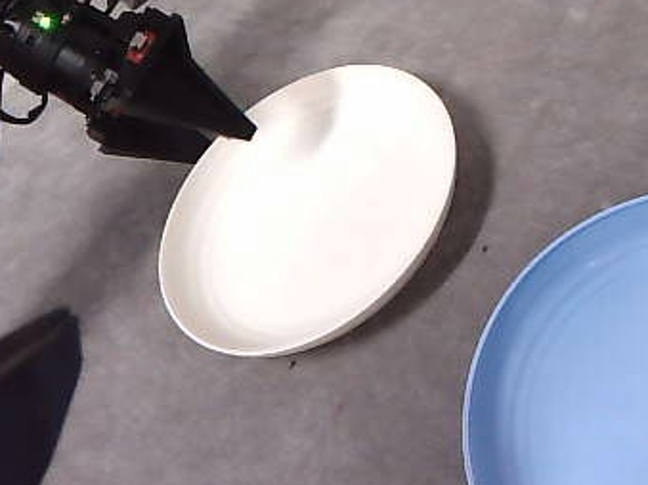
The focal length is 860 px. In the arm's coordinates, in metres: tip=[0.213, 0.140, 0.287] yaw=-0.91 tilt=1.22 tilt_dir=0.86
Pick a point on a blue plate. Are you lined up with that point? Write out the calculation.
Blue plate: at (606, 474)
Going straight down, the gripper lands: below the image
Gap right in the image ≈ -0.036 m
Gap up in the image ≈ 0.087 m
Image right, in the arm's axes = (cos(yaw), sin(yaw)) = (cos(-0.91), sin(-0.91)) = (0.614, -0.790)
Image up, in the arm's axes = (-sin(yaw), cos(yaw)) = (0.790, 0.614)
Move = gap right · image right + gap up · image up = -0.036 · (0.614, -0.790) + 0.087 · (0.790, 0.614) = (0.047, 0.082) m
New position = tip + move = (0.213, 0.140) + (0.047, 0.082) = (0.260, 0.222) m
Length of the move = √(0.047² + 0.082²) = 0.095 m
Lined up (within 0.02 m)? 0.095 ≥ 0.02, so no
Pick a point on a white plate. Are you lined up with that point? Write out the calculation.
White plate: at (297, 230)
Going straight down, the gripper lands: below the image
Gap right in the image ≈ -0.188 m
Gap up in the image ≈ 0.258 m
Image right, in the arm's axes = (cos(yaw), sin(yaw)) = (cos(-0.91), sin(-0.91)) = (0.614, -0.790)
Image up, in the arm's axes = (-sin(yaw), cos(yaw)) = (0.790, 0.614)
Move = gap right · image right + gap up · image up = -0.188 · (0.614, -0.790) + 0.258 · (0.790, 0.614) = (0.088, 0.307) m
New position = tip + move = (0.213, 0.140) + (0.088, 0.307) = (0.301, 0.447) m
Length of the move = √(0.088² + 0.307²) = 0.319 m
Lined up (within 0.02 m)? 0.319 ≥ 0.02, so no
